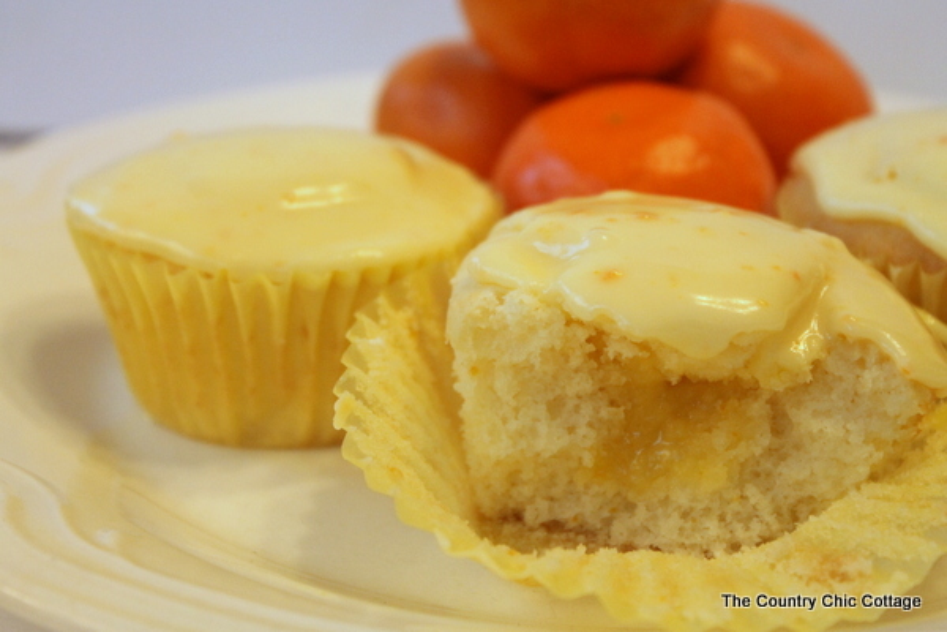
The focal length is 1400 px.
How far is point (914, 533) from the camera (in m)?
0.186
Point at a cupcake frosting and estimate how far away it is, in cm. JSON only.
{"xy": [284, 201], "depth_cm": 22.8}
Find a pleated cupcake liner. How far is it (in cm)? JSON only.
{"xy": [231, 342], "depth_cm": 22.9}
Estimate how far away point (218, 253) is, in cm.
22.1
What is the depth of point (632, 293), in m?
0.190
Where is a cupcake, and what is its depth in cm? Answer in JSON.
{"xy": [262, 267], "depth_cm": 22.0}
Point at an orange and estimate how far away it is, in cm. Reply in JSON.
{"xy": [635, 147], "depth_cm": 25.2}
